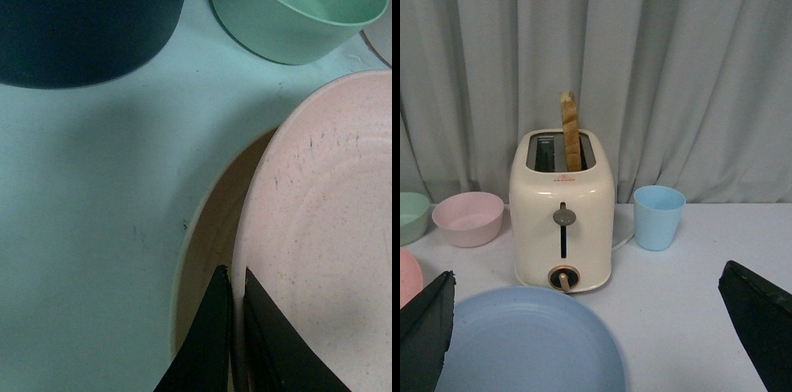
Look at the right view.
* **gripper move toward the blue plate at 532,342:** left 2.7 centimeters / down 25.3 centimeters / forward 16.0 centimeters
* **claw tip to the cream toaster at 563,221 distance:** 24.1 centimeters
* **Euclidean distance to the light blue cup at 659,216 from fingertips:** 39.3 centimeters
